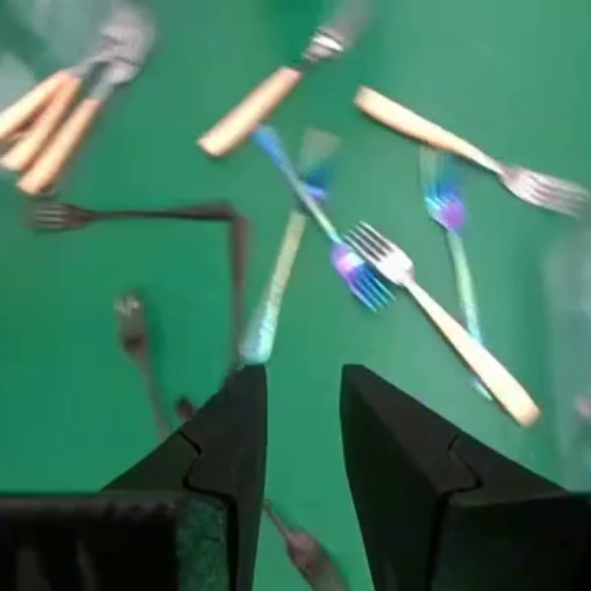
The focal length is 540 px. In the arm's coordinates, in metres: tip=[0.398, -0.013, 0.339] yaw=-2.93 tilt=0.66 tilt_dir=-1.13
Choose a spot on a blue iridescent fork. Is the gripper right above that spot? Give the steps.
Blue iridescent fork: at (363, 279)
Where the gripper would land: (332, 434)
Gap right in the picture: about 0.033 m
Gap up in the picture: about 0.128 m
Picture right, in the arm's axes = (cos(yaw), sin(yaw)) = (cos(-2.93), sin(-2.93)) = (-0.978, -0.210)
Picture up, in the arm's axes = (-sin(yaw), cos(yaw)) = (0.210, -0.978)
Move = gap right * picture right + gap up * picture up = 0.033 * (-0.978, -0.210) + 0.128 * (0.210, -0.978) = (-0.005, -0.132) m
Target = tip + move = (0.398, -0.013) + (-0.005, -0.132) = (0.393, -0.145) m
Length of the move = sqrt((-0.005)^2 + (-0.132)^2) = 0.132 m
Lined up (within 0.02 m)? 0.132 >= 0.02, so no
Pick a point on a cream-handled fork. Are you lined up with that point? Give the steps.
Cream-handled fork: at (373, 247)
Where the gripper would land: (332, 434)
Gap right in the picture: about 0.043 m
Gap up in the picture: about 0.156 m
Picture right, in the arm's axes = (cos(yaw), sin(yaw)) = (cos(-2.93), sin(-2.93)) = (-0.978, -0.210)
Picture up, in the arm's axes = (-sin(yaw), cos(yaw)) = (0.210, -0.978)
Move = gap right * picture right + gap up * picture up = 0.043 * (-0.978, -0.210) + 0.156 * (0.210, -0.978) = (-0.009, -0.162) m
Target = tip + move = (0.398, -0.013) + (-0.009, -0.162) = (0.389, -0.175) m
Length of the move = sqrt((-0.009)^2 + (-0.162)^2) = 0.162 m
Lined up (within 0.02 m)? 0.162 >= 0.02, so no
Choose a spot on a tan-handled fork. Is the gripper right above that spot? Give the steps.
Tan-handled fork: at (545, 191)
Where the gripper would land: (332, 434)
Gap right in the picture: about 0.189 m
Gap up in the picture: about 0.198 m
Picture right, in the arm's axes = (cos(yaw), sin(yaw)) = (cos(-2.93), sin(-2.93)) = (-0.978, -0.210)
Picture up, in the arm's axes = (-sin(yaw), cos(yaw)) = (0.210, -0.978)
Move = gap right * picture right + gap up * picture up = 0.189 * (-0.978, -0.210) + 0.198 * (0.210, -0.978) = (-0.143, -0.233) m
Target = tip + move = (0.398, -0.013) + (-0.143, -0.233) = (0.255, -0.246) m
Length of the move = sqrt((-0.143)^2 + (-0.233)^2) = 0.273 m
Lined up (within 0.02 m)? 0.273 >= 0.02, so no
